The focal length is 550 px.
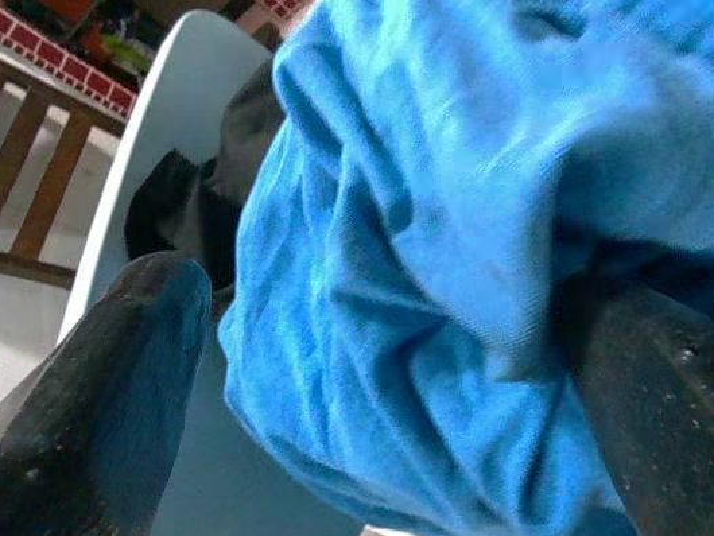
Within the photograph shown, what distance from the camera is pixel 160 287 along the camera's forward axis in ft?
0.271

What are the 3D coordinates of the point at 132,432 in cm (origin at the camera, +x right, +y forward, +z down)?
(-2.8, 6.7, 2.0)

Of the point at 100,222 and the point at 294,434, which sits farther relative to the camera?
the point at 100,222

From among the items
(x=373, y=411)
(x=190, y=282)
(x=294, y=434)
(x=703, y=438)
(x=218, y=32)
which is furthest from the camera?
(x=218, y=32)

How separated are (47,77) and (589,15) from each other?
1147 mm

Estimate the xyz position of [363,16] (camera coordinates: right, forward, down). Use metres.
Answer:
(0.002, 0.150, -0.070)

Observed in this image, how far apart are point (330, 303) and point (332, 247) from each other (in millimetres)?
14

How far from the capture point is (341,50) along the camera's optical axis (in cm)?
15.2

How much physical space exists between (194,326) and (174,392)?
13 mm

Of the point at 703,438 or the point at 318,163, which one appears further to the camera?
the point at 318,163

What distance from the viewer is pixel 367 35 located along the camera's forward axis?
0.142 metres

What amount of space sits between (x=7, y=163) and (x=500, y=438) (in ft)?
3.409

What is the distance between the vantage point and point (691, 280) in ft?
0.321

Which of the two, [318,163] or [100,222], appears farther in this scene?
[100,222]

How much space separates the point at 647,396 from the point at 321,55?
0.121 meters

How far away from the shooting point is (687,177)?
0.275 ft

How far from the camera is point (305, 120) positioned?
152mm

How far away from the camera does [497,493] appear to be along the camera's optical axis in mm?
109

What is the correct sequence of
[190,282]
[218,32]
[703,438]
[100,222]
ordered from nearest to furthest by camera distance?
[703,438], [190,282], [100,222], [218,32]

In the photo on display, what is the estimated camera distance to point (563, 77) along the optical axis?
9.0 centimetres

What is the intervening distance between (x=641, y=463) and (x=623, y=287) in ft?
0.084

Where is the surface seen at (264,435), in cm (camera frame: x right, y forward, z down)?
(-3.4, 20.0, 6.1)

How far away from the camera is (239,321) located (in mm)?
211
